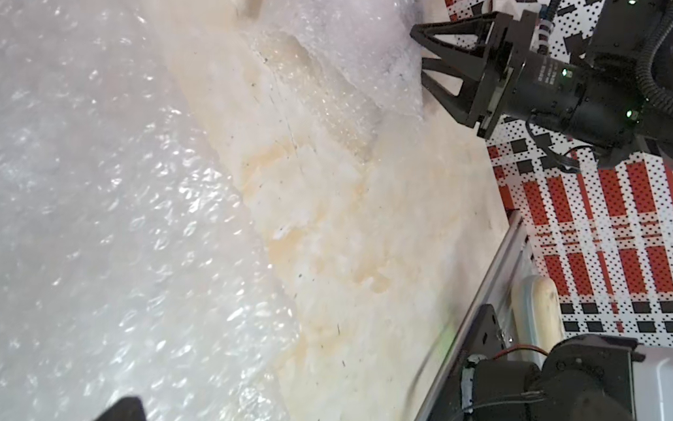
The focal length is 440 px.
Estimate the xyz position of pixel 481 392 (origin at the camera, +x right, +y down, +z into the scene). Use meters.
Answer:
(0.130, 0.150, 0.402)

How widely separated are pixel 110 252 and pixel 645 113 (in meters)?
0.37

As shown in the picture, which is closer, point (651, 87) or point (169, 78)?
point (169, 78)

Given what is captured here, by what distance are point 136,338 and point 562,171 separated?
0.59m

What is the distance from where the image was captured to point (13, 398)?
0.17m

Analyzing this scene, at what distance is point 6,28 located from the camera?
0.17m

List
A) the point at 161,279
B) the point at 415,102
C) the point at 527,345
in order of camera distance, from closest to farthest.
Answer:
the point at 161,279 < the point at 415,102 < the point at 527,345

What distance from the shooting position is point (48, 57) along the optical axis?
0.18 meters

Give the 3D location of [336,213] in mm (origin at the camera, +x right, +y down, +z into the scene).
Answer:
(1, 1, 326)

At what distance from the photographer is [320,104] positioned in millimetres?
326

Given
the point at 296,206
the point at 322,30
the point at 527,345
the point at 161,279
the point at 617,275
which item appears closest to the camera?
the point at 161,279

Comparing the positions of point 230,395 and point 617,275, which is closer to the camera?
point 230,395

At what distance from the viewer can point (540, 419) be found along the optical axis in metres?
0.36

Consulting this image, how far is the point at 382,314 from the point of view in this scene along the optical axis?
35.6cm

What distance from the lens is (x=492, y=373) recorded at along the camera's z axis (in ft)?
1.32

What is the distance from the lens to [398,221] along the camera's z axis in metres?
0.39

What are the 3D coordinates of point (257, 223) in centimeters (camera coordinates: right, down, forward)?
(-4.6, 0.6, 26.5)

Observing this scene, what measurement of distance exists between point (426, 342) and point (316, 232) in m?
0.17

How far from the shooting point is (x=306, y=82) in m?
0.32

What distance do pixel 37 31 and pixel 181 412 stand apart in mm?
167

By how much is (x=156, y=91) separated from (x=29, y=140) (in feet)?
0.21

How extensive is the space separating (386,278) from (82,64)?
25.6 centimetres
